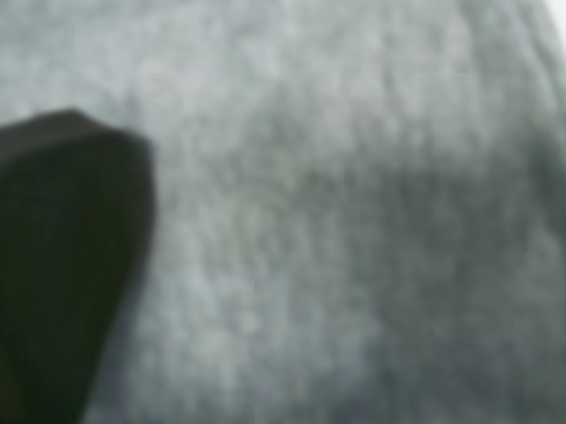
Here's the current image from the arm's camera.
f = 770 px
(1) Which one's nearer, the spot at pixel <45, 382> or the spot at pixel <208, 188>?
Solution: the spot at pixel <45, 382>
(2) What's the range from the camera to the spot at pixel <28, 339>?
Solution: 80 millimetres
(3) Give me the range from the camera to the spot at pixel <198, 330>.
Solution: 102 millimetres
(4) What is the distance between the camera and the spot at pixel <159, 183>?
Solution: 108 millimetres
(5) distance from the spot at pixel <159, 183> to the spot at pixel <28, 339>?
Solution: 34 millimetres
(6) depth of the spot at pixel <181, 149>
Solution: 108 millimetres
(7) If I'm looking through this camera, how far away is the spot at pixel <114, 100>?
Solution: 113 millimetres
